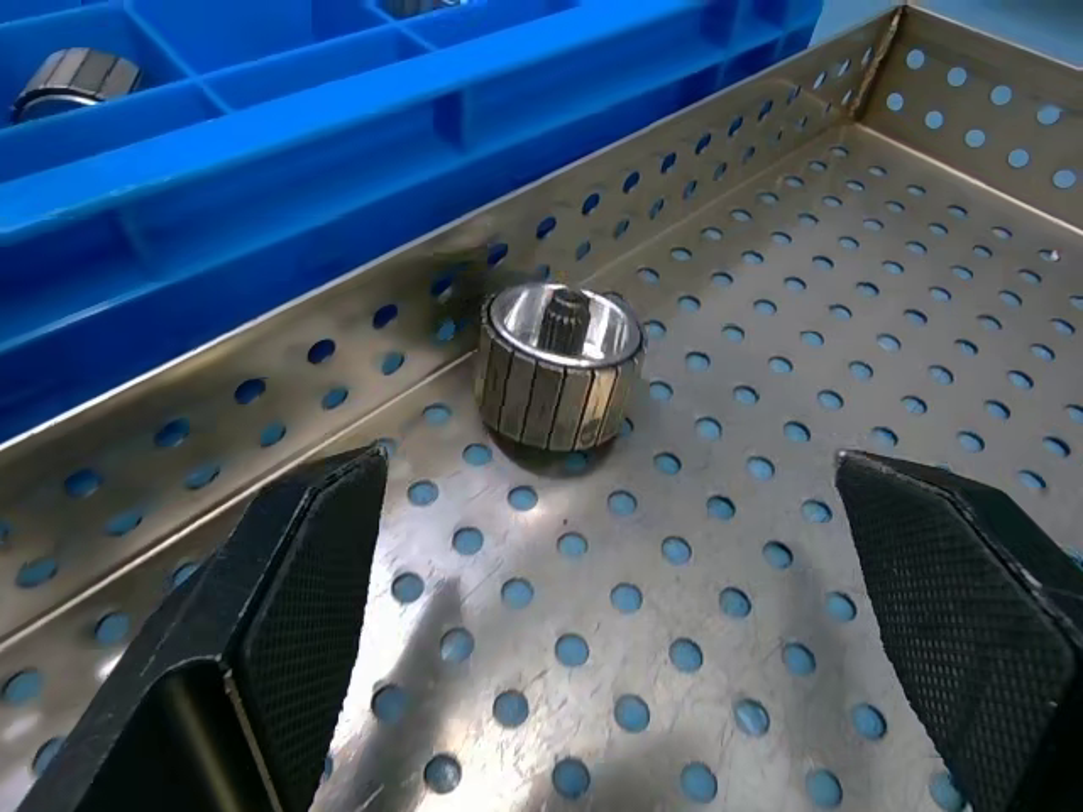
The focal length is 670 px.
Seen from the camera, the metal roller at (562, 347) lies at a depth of 0.145 meters.
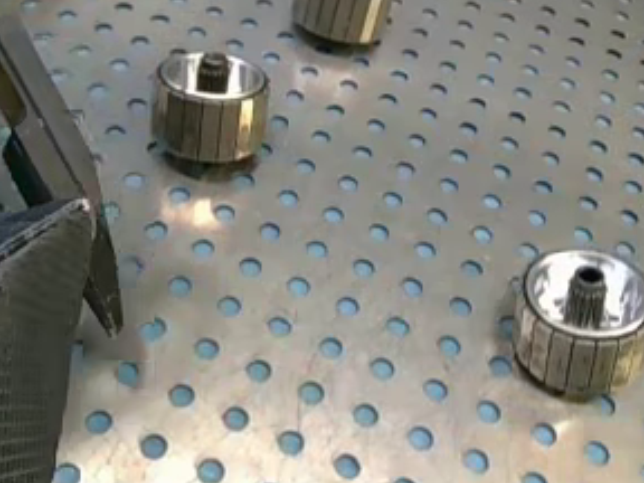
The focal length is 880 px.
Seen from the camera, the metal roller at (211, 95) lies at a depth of 0.261 meters.
